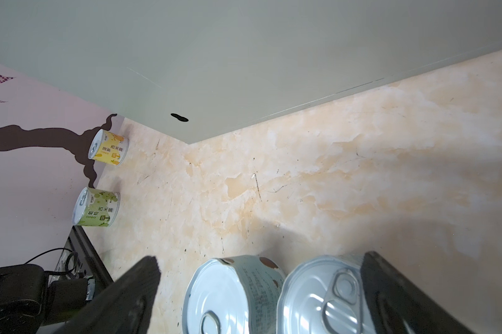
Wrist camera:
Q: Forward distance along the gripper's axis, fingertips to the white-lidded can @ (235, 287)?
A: 3.4 centimetres
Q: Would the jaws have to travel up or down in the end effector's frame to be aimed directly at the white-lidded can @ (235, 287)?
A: Down
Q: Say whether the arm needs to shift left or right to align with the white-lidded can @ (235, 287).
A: Left
